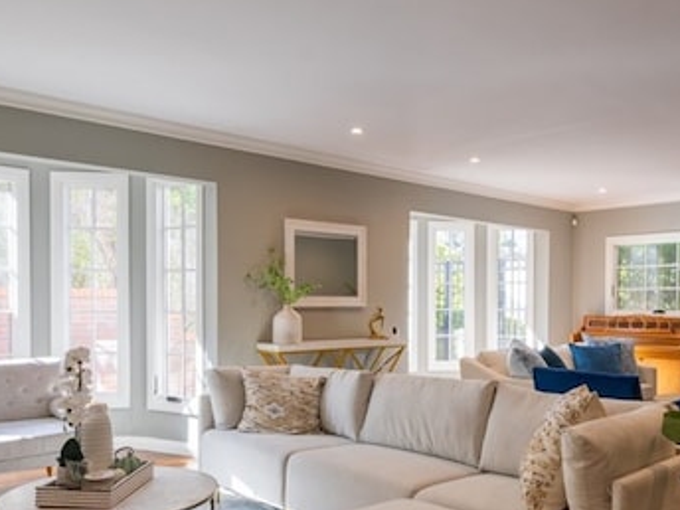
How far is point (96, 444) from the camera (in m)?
2.793
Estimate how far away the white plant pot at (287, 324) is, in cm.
534.0
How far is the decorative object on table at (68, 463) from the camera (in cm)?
271.9
